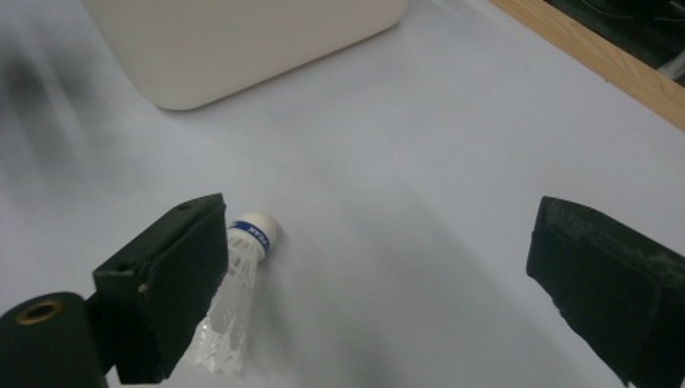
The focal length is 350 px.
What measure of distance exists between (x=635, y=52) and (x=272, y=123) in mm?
1732

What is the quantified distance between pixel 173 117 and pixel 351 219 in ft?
0.49

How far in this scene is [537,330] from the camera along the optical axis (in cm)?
20.1

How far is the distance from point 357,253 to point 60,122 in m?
0.23

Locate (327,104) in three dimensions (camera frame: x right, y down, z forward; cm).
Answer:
(-1.1, -7.0, 27.5)

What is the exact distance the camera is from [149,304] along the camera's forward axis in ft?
0.20

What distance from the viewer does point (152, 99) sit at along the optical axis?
0.783ft

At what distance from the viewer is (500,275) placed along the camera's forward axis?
0.21m

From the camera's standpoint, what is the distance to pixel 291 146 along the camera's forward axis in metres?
0.25

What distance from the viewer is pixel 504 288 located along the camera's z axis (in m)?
0.21

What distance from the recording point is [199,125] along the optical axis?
25.4 cm

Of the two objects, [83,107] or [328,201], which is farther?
[83,107]

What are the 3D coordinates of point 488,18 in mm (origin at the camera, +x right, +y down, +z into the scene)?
(148, -176, 352)

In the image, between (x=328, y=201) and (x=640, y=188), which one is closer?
(x=328, y=201)

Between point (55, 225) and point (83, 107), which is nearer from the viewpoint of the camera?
point (55, 225)

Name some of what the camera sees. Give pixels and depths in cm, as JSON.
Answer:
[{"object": "shuttlecock", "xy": [243, 267], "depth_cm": 17.1}]

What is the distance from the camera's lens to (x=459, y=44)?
1.070 ft

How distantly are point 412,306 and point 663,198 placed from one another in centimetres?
21.1
